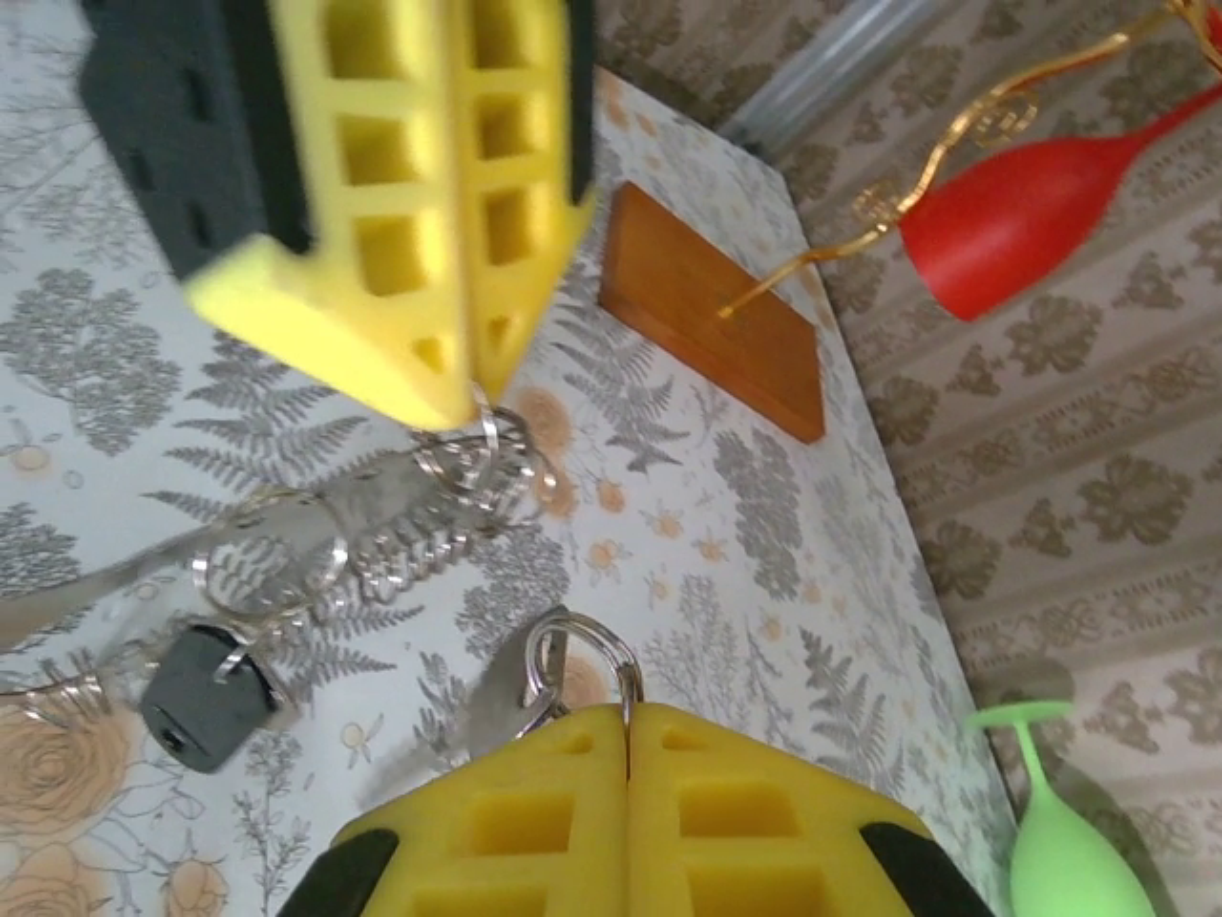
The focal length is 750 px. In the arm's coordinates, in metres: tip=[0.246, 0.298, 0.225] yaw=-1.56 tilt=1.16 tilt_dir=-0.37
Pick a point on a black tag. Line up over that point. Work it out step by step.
Black tag: at (201, 717)
Going straight down, the gripper lands at: (182, 870)
Gap right in the picture ~ -0.012 m, after correcting for the viewing angle (in raw pixels, the point is right of the landing spot)
Gap up in the picture ~ 0.039 m
Picture right, in the arm's axes = (cos(yaw), sin(yaw)) = (cos(-1.56), sin(-1.56)) = (0.011, -1.000)
Picture up, in the arm's axes = (-sin(yaw), cos(yaw)) = (1.000, 0.011)
Move = gap right * picture right + gap up * picture up = -0.012 * (0.011, -1.000) + 0.039 * (1.000, 0.011) = (0.039, 0.012) m
New position = tip + move = (0.246, 0.298) + (0.039, 0.012) = (0.285, 0.310) m
Distance to move = sqrt(0.039**2 + 0.012**2) = 0.041 m
Lined up to begin with (within 0.02 m)? 0.041 >= 0.02, so no
